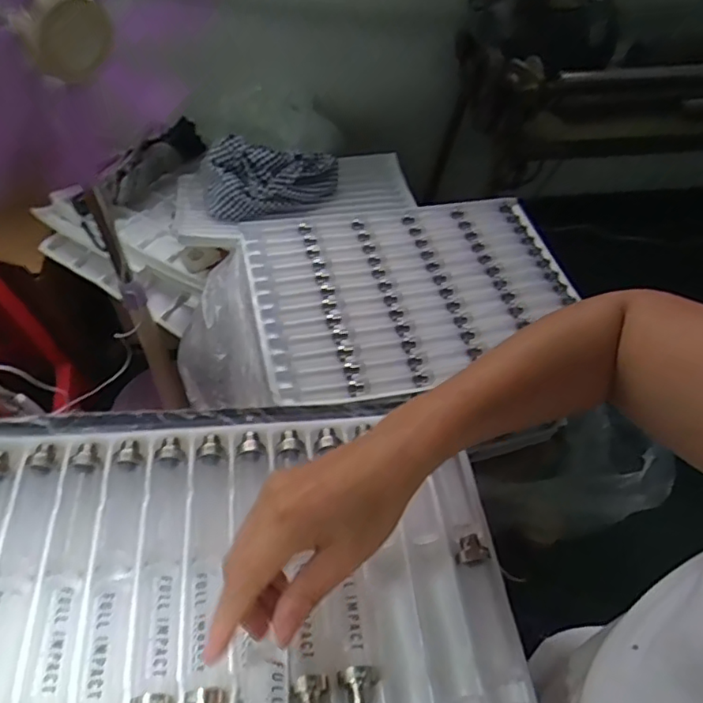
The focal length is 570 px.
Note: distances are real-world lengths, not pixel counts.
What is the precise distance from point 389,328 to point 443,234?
8.56 inches

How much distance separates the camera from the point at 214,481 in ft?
1.251

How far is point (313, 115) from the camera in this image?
48.44 inches

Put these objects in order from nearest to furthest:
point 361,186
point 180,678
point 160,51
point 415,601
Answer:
point 180,678, point 415,601, point 160,51, point 361,186

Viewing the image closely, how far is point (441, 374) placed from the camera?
28.27 inches

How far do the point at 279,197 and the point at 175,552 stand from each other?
2.715 ft

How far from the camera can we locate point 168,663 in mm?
304

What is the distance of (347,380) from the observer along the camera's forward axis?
697mm

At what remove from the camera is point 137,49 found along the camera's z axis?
1.013 metres

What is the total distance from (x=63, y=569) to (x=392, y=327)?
1.678 ft

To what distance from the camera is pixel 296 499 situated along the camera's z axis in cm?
27.1

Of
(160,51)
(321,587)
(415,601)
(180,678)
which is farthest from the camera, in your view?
(160,51)

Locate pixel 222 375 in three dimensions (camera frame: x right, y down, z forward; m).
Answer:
(-0.170, 0.032, 0.752)

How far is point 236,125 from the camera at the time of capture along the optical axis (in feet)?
3.872

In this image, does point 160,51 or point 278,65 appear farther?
point 278,65

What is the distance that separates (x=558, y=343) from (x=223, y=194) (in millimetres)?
809

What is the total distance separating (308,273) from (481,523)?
509 mm

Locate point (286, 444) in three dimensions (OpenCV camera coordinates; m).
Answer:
(-0.045, 0.064, 0.392)

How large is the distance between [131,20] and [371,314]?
67.5cm

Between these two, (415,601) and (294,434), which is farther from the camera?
(294,434)

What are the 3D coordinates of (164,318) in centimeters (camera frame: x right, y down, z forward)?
(-33.3, -5.8, 101.5)

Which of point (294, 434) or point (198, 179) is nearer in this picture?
point (294, 434)

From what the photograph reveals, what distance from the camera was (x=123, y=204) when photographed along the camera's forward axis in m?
1.089
